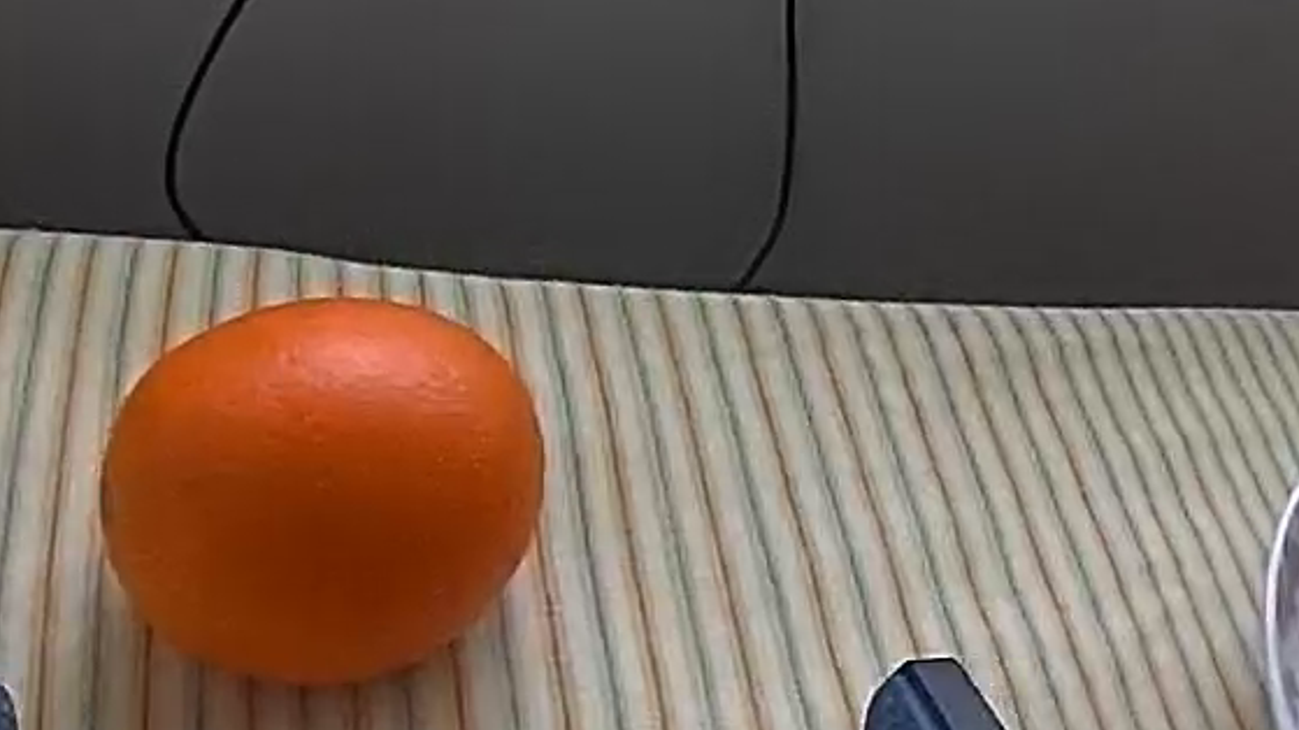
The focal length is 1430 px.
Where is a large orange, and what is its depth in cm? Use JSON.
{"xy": [321, 477], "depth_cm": 21.5}
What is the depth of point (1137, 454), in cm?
31.4
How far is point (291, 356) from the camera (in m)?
0.22
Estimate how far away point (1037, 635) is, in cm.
27.2
